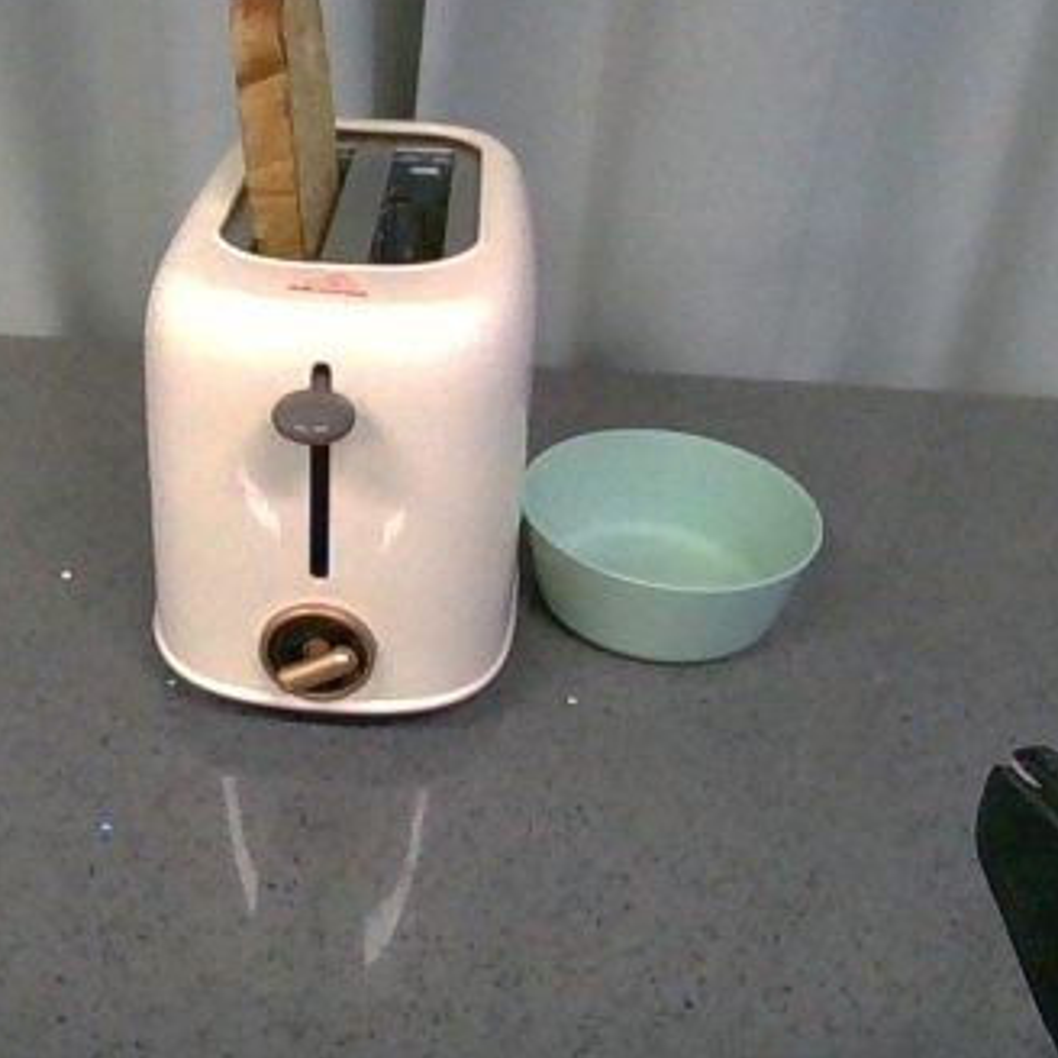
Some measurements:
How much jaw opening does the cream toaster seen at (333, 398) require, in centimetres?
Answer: 12.0 centimetres
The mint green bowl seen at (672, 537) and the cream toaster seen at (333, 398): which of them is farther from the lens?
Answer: the mint green bowl
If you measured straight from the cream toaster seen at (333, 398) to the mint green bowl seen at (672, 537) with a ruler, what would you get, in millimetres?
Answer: 255 millimetres
